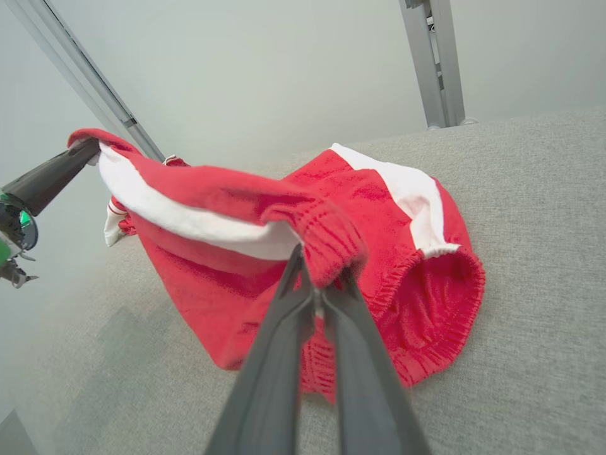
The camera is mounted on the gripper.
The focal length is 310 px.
Depth check: which is nearer the camera, the point at (571, 346) or the gathered elastic waistband located at (446, 303)?
(a) the gathered elastic waistband located at (446, 303)
(b) the point at (571, 346)
-> (b) the point at (571, 346)
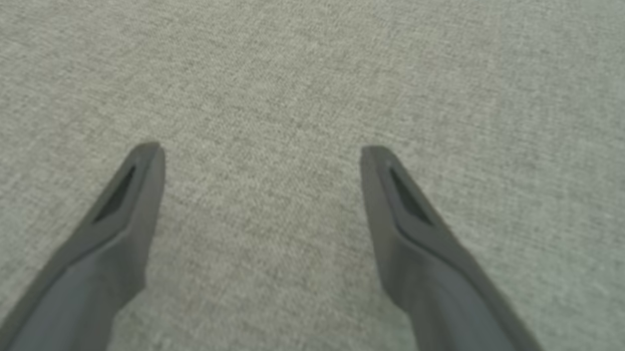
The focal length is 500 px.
Depth check: which is nearer the camera, the point at (400, 273) or the point at (179, 145)?
(a) the point at (179, 145)
(b) the point at (400, 273)
-> (b) the point at (400, 273)
